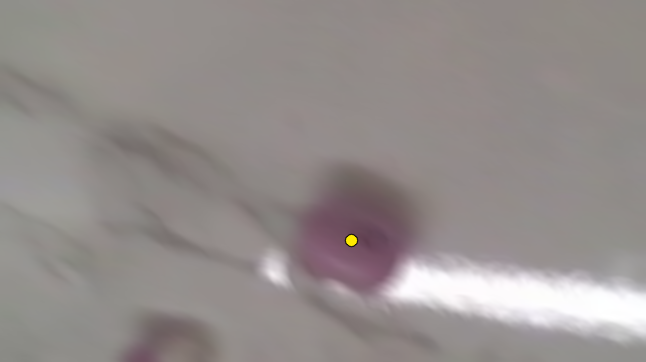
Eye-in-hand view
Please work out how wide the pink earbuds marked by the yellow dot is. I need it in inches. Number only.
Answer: 0.8
